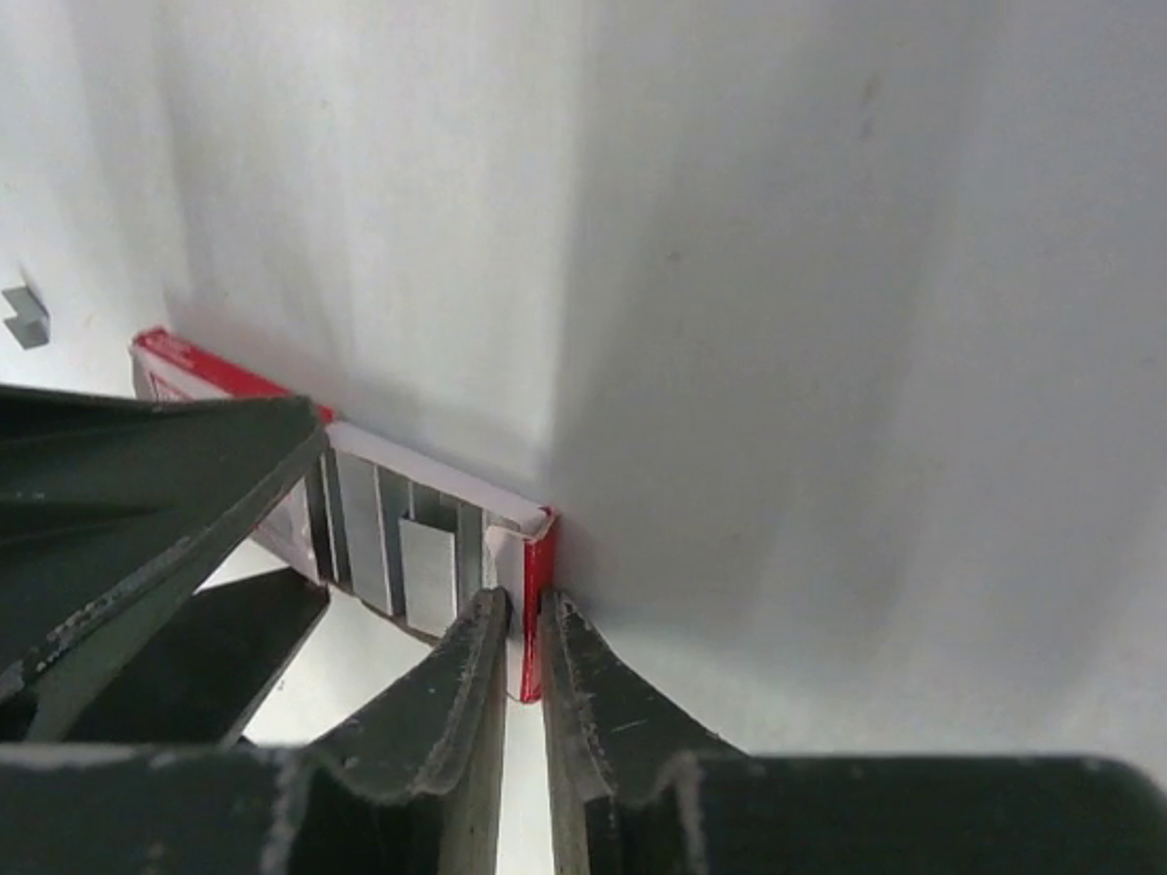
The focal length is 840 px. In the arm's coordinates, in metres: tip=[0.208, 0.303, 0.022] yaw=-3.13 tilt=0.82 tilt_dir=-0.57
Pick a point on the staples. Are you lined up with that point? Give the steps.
Staples: pixel (425, 554)
Going straight down, the gripper lands at: (527, 579)
Offset right in the image ≈ -0.019 m
Offset up in the image ≈ 0.001 m
Image right, in the arm's axes = (cos(yaw), sin(yaw)) = (cos(-3.13), sin(-3.13)) = (-1.000, -0.012)
Image up, in the arm's axes = (-sin(yaw), cos(yaw)) = (0.012, -1.000)
Move = offset right * image right + offset up * image up = -0.019 * (-1.000, -0.012) + 0.001 * (0.012, -1.000) = (0.019, -0.001) m
New position = tip + move = (0.208, 0.303) + (0.019, -0.001) = (0.227, 0.302) m
Length of the move = sqrt(0.019^2 + (-0.001)^2) = 0.019 m
Lined up (within 0.02 m)? 0.019 < 0.02, so yes
